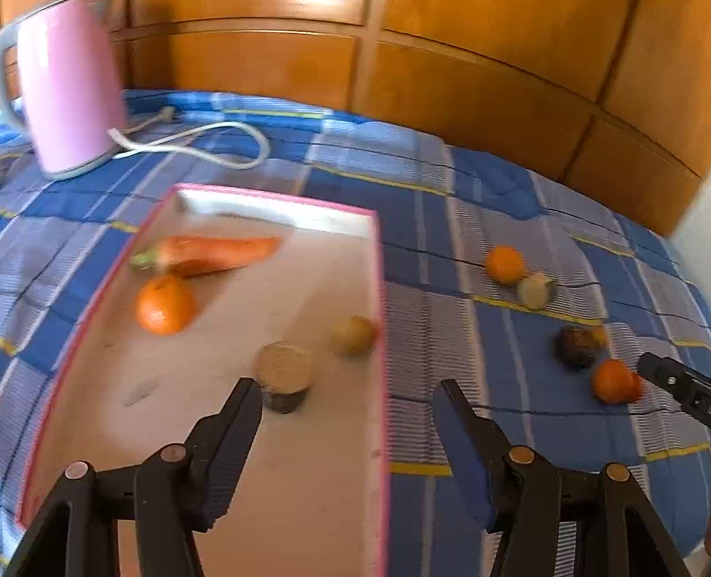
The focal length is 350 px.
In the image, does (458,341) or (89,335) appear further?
(458,341)

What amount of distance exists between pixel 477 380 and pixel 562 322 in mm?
135

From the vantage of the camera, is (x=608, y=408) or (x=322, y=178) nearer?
(x=608, y=408)

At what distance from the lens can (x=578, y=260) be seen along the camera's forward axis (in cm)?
34.6

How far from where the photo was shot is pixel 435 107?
46.0 centimetres

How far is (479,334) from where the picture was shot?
267mm

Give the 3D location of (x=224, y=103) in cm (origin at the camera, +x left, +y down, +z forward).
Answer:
(19.3, -27.8, 44.3)

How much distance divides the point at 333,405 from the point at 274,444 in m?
0.043

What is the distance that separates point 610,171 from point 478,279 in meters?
0.446

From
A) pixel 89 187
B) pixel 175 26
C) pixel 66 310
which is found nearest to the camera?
pixel 66 310

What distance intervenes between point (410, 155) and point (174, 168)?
29.1 cm

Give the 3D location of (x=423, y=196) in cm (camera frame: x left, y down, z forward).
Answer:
(-7.8, -10.6, 38.6)

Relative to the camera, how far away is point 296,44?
0.399 m

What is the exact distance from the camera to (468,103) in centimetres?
44.9

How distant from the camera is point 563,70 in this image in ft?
1.253

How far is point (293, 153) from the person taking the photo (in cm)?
39.5

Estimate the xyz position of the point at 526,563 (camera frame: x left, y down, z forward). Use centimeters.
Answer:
(-3.1, 4.8, 4.2)

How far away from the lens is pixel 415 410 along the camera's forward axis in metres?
0.210

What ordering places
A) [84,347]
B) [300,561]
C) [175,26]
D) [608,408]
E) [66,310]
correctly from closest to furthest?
1. [300,561]
2. [84,347]
3. [66,310]
4. [608,408]
5. [175,26]

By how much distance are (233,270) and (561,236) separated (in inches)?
14.49

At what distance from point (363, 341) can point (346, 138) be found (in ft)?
1.061

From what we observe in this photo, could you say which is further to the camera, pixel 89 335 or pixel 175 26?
pixel 175 26

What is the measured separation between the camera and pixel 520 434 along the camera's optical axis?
0.208m
